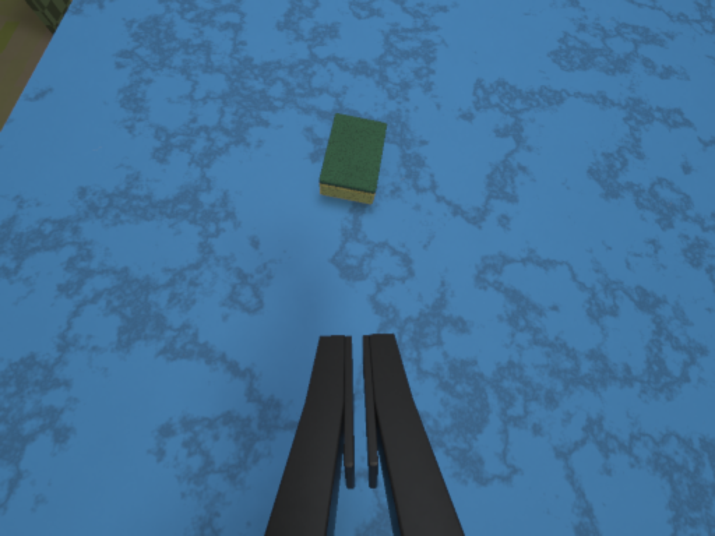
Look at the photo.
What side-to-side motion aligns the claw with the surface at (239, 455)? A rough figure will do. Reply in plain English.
Best guess: 9 centimetres to the left.
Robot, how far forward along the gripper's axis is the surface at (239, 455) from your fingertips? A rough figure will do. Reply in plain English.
I'd say 4 centimetres.
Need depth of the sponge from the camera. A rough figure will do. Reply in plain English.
It's 29 centimetres away.
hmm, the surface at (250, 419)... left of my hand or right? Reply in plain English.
The surface at (250, 419)? left.
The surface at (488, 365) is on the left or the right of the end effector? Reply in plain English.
Right.
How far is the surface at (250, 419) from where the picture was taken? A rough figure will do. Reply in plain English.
I'd estimate 24 centimetres.
